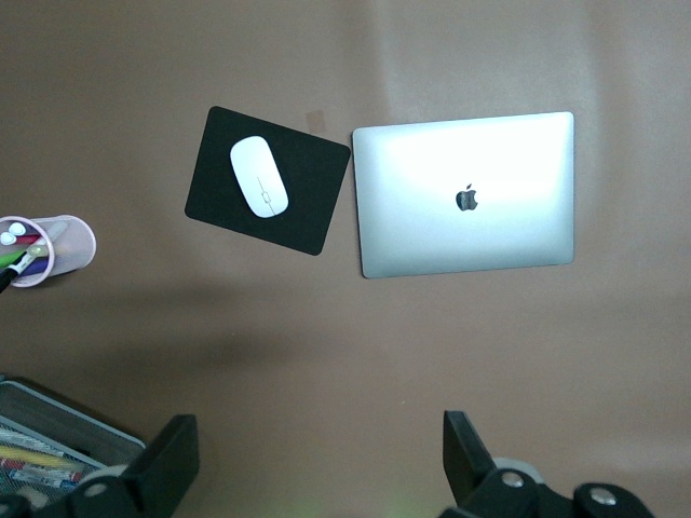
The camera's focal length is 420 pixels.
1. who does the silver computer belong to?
i can't tell who owns it from a photo.
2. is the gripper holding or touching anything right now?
it doesn't look like it's holding anything, since the space between its jaws is empty.
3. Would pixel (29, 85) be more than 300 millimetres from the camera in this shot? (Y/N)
Y
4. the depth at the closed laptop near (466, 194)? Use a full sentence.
The distance from the camera to the closed laptop near (466, 194) comes out to 585 millimetres.
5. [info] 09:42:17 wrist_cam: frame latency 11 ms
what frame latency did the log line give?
the log line gave a frame latency of 11 ms.
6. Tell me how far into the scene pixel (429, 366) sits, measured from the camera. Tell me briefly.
The camera sees pixel (429, 366) at a depth of 633 millimetres.
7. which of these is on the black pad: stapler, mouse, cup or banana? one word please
mouse
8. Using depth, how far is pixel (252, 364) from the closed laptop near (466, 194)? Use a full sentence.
The direct distance between pixel (252, 364) and the closed laptop near (466, 194) works out to 405 millimetres.
